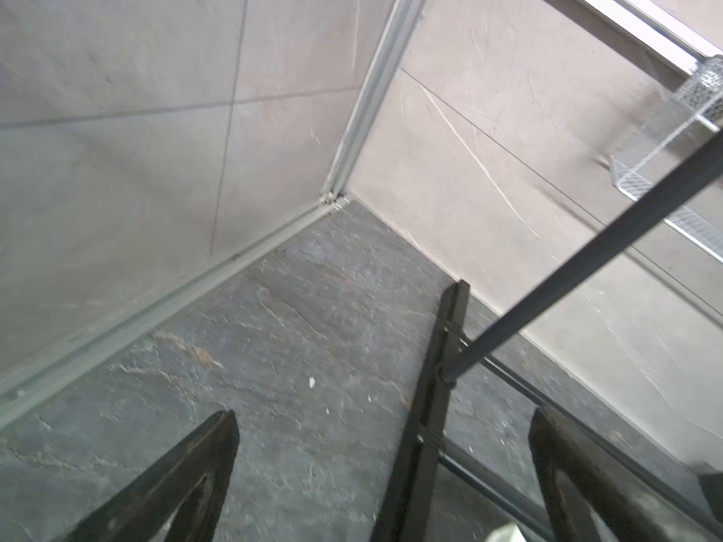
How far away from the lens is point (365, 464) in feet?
1.042

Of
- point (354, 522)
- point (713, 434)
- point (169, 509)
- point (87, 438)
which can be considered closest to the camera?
point (169, 509)

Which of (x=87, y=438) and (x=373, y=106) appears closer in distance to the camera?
(x=87, y=438)

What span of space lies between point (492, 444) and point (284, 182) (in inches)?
17.98

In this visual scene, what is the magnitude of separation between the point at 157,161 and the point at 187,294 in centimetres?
14.9

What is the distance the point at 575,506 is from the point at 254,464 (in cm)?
28.0

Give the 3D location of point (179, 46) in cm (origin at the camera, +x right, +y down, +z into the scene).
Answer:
(-13.5, -15.8, 23.2)

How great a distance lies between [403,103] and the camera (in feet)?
1.650

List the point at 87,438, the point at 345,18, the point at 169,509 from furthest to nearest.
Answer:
the point at 345,18 > the point at 87,438 > the point at 169,509

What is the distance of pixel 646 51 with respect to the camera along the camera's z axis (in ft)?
1.095

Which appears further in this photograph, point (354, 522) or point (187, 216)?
point (187, 216)

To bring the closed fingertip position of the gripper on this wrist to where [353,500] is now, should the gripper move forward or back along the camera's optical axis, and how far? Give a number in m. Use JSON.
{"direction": "forward", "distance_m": 0.199}

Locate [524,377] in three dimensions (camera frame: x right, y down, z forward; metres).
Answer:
(0.271, 0.164, 0.488)

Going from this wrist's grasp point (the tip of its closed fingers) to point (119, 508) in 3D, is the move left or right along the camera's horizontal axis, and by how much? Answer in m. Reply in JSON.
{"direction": "left", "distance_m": 0.060}

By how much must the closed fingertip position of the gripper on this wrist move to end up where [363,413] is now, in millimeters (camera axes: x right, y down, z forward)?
(-3, 104, 252)

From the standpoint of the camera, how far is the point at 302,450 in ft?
1.005

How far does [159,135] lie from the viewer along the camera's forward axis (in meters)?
0.266

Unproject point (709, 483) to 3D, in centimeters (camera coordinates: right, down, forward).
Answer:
(61.2, 35.0, 50.1)

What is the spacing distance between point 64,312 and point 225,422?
12.02 inches

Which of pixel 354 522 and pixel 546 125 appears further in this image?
pixel 546 125

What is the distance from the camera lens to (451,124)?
481 millimetres

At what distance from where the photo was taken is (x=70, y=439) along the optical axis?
254 mm

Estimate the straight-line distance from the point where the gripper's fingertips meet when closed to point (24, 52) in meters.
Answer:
0.258

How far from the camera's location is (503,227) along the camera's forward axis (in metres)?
0.516

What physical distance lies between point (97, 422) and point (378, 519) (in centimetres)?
25.3

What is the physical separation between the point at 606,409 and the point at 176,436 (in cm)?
65.5

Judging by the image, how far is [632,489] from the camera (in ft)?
0.190
